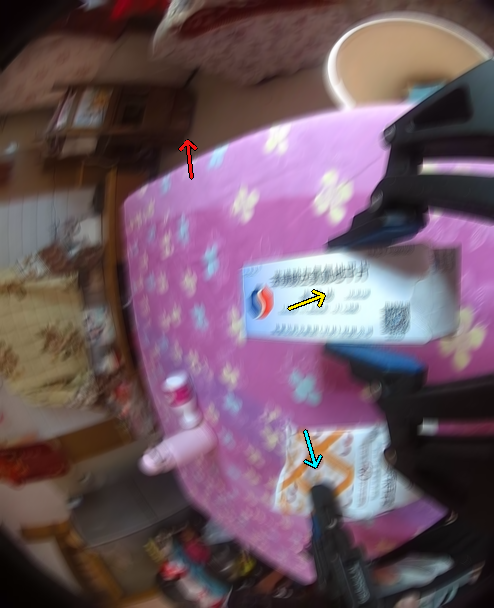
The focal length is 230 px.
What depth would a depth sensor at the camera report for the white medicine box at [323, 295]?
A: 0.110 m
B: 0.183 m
A: 0.110 m
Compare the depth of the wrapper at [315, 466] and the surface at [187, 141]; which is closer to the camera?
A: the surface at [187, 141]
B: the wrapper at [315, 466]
B: the wrapper at [315, 466]
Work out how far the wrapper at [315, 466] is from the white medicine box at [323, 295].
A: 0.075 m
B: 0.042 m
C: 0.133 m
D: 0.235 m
C: 0.133 m
